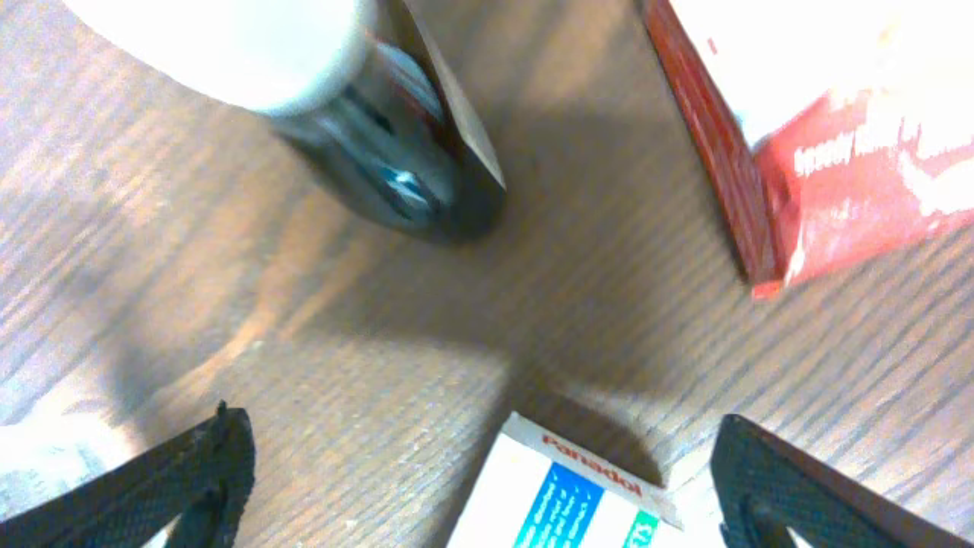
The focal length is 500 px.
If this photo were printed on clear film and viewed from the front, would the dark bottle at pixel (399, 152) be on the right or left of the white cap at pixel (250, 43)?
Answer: right
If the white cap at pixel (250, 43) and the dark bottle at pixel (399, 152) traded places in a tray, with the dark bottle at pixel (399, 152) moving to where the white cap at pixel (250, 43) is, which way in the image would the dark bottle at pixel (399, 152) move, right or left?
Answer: left
